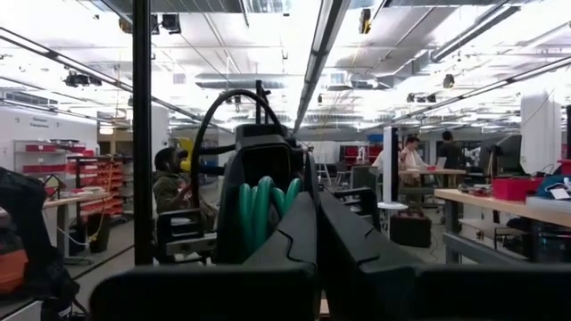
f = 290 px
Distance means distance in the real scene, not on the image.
The distance separating the spot at pixel (x=305, y=36) and the spot at pixel (x=91, y=230) is roughly 379 cm.
The z-distance from the camera to the spot at pixel (x=305, y=36) is 401 cm.
In the real scene, the spot at pixel (x=251, y=130) and the spot at pixel (x=86, y=111) are separated by 613 cm, point to point.
